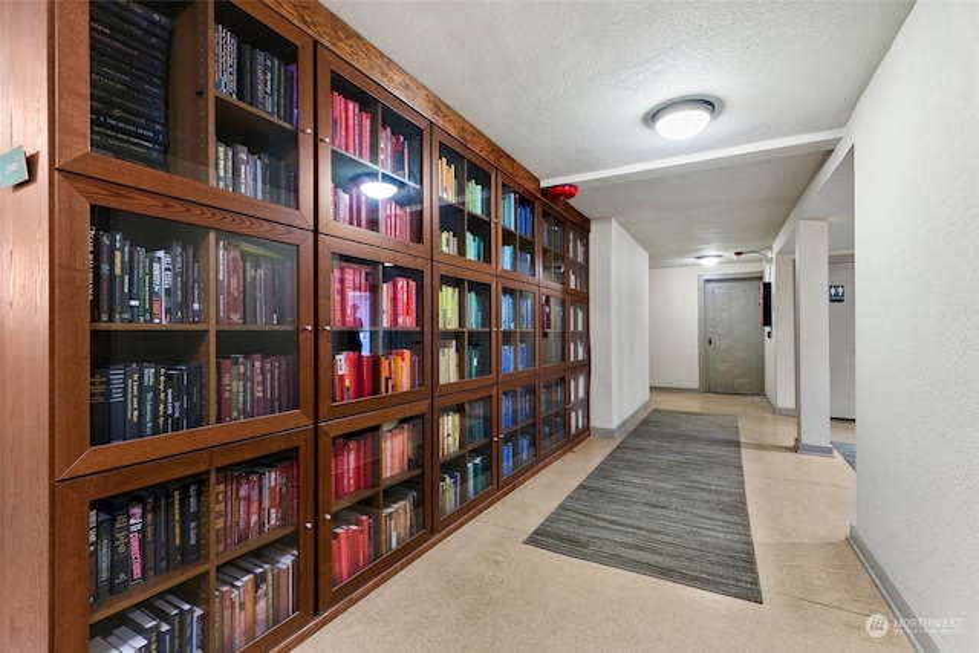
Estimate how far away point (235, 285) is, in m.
1.51
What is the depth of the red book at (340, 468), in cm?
186.6
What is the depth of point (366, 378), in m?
2.01
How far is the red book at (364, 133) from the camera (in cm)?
204.7
